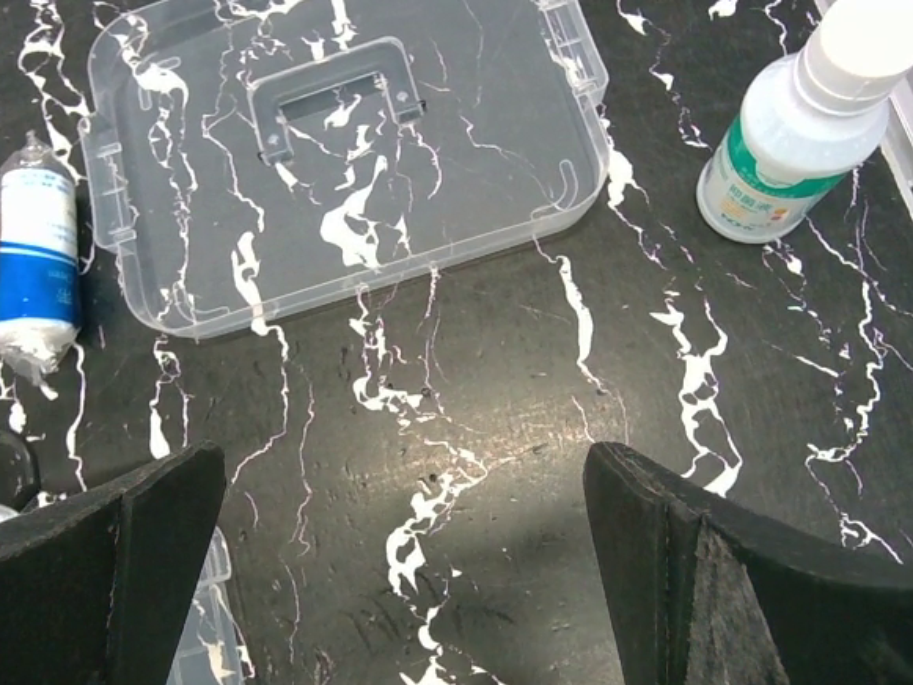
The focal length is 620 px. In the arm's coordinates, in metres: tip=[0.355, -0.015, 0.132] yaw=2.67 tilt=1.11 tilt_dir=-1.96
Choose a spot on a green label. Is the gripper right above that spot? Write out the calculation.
Green label: at (740, 157)
Spot straight below the gripper: (455, 482)
Gap right in the picture: about 0.112 m
Gap up in the picture: about 0.113 m
Picture right, in the arm's axes = (cos(yaw), sin(yaw)) = (cos(2.67), sin(2.67)) = (-0.891, 0.454)
Picture up, in the arm's axes = (-sin(yaw), cos(yaw)) = (-0.454, -0.891)
Move = gap right * picture right + gap up * picture up = 0.112 * (-0.891, 0.454) + 0.113 * (-0.454, -0.891) = (-0.151, -0.050) m
Target = tip + move = (0.355, -0.015) + (-0.151, -0.050) = (0.204, -0.065) m
Length of the move = sqrt((-0.151)^2 + (-0.050)^2) = 0.159 m
Lined up (within 0.02 m)? 0.159 >= 0.02, so no
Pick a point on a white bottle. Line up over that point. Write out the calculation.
White bottle: at (814, 117)
Spot straight below the gripper: (455, 482)
Gap right in the picture: about 0.123 m
Gap up in the picture: about 0.108 m
Picture right, in the arm's axes = (cos(yaw), sin(yaw)) = (cos(2.67), sin(2.67)) = (-0.891, 0.454)
Picture up, in the arm's axes = (-sin(yaw), cos(yaw)) = (-0.454, -0.891)
Move = gap right * picture right + gap up * picture up = 0.123 * (-0.891, 0.454) + 0.108 * (-0.454, -0.891) = (-0.159, -0.040) m
Target = tip + move = (0.355, -0.015) + (-0.159, -0.040) = (0.196, -0.055) m
Length of the move = sqrt((-0.159)^2 + (-0.040)^2) = 0.164 m
Lined up before the move (within 0.02 m)? 0.164 >= 0.02, so no
